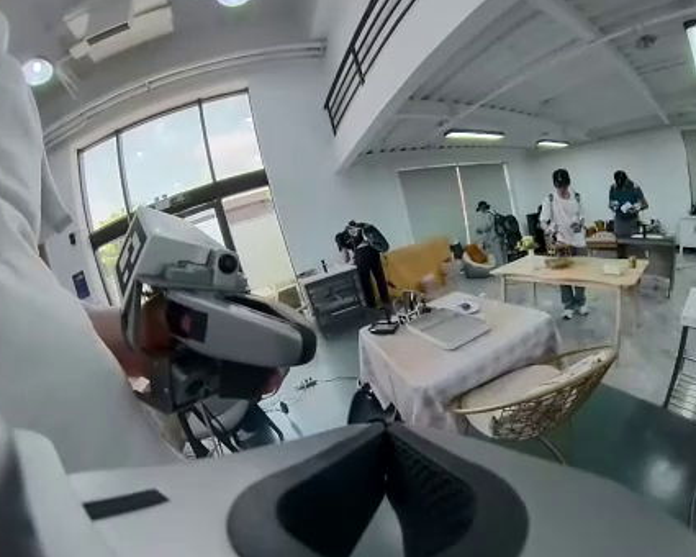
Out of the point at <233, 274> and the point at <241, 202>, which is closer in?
The point at <233, 274>
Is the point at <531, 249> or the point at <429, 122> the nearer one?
The point at <531, 249>
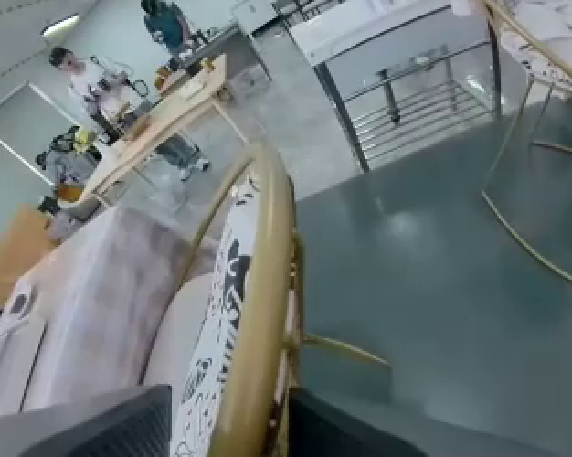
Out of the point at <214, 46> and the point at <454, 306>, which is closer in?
The point at <454, 306>
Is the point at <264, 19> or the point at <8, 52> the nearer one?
The point at <8, 52>
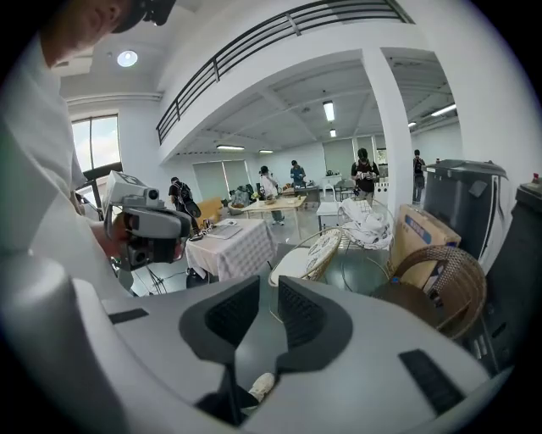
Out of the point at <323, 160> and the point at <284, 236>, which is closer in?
The point at <284, 236>
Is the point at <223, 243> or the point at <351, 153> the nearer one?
The point at <223, 243>
